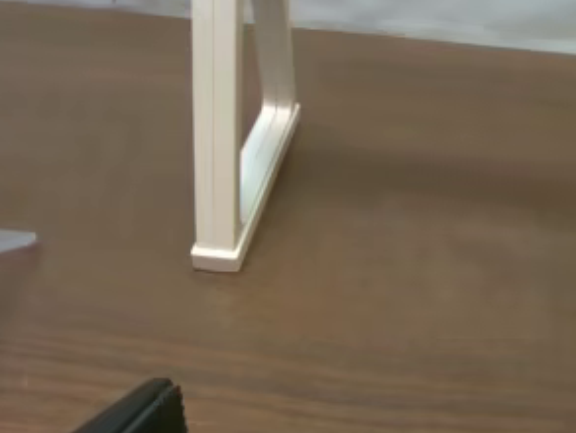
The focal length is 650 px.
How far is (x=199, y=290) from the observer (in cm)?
34.7

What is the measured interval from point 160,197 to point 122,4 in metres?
0.304

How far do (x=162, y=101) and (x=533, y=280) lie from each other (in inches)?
11.96

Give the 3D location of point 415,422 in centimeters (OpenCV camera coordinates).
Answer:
(5.6, 8.9, 27.8)

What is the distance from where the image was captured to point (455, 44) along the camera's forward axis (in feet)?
1.913

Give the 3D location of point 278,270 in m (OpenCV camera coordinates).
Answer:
(-0.004, 0.029, 0.356)

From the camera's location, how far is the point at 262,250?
0.368 metres

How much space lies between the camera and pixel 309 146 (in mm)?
451

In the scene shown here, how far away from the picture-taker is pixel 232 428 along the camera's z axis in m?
0.282

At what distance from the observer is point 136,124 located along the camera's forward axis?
477mm

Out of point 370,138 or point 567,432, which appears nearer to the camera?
point 567,432

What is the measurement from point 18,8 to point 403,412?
1.778 feet

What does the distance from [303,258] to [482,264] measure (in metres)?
0.100

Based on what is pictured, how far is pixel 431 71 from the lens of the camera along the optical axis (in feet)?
1.770

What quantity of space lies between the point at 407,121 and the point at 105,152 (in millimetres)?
212

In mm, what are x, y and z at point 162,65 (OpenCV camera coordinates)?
(-100, -124, 548)

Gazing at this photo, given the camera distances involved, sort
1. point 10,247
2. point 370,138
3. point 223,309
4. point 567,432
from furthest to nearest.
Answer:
point 370,138 > point 10,247 > point 223,309 > point 567,432

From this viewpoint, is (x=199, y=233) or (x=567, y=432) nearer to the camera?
(x=567, y=432)

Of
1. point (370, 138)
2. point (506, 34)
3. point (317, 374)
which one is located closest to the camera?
point (317, 374)

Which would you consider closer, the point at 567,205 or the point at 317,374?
the point at 317,374

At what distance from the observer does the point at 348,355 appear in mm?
309

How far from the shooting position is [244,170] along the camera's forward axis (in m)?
0.405

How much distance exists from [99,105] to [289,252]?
0.216 meters
